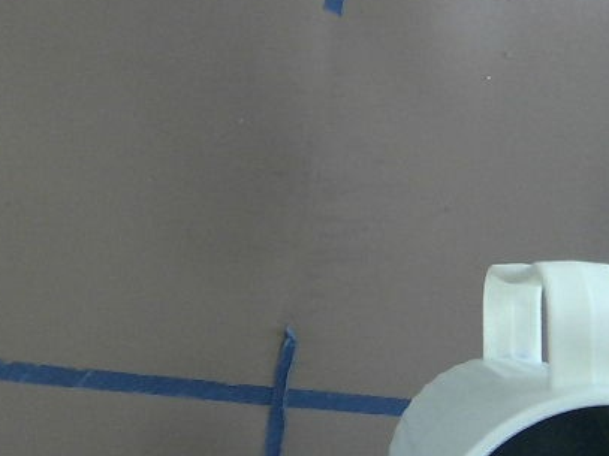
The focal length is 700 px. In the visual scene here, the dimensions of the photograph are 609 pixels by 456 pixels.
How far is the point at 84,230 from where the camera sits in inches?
14.08

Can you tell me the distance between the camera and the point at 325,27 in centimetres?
36.7

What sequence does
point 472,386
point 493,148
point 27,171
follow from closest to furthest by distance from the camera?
point 472,386 → point 27,171 → point 493,148

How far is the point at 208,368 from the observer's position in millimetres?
366

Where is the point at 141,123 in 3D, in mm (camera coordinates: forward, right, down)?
(359, -82, -53)

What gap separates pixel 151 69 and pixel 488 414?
25.7 centimetres

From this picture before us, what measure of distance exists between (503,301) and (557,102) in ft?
0.693

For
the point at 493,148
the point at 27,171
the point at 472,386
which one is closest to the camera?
the point at 472,386

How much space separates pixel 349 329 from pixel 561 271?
0.203m

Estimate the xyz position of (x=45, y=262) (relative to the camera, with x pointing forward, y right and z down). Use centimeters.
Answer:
(35.6, -12.7, 1.7)

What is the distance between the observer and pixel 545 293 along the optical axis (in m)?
0.178

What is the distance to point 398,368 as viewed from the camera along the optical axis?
1.233ft

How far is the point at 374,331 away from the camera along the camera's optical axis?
374 mm

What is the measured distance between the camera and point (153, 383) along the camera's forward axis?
0.363 metres

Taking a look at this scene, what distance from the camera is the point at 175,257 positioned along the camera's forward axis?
0.363 meters

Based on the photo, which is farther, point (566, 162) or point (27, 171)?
point (566, 162)

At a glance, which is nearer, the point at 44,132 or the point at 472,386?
the point at 472,386

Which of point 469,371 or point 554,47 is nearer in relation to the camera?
point 469,371

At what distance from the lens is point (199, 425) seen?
366 mm

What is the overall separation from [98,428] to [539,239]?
252 mm

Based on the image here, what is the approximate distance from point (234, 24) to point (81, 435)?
0.221m

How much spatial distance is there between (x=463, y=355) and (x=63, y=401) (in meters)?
0.207

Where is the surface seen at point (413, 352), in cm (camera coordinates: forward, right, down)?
(37.6, 5.9, 6.7)
